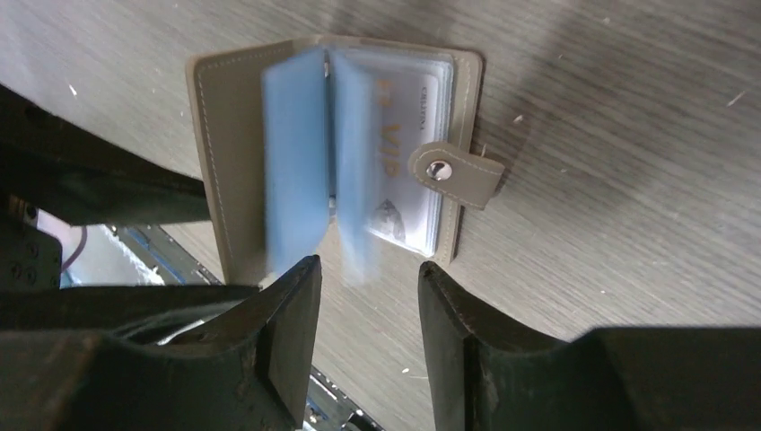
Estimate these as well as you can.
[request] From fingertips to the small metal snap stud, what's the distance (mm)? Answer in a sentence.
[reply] From the end effector fingertips to the small metal snap stud it is 46 mm.
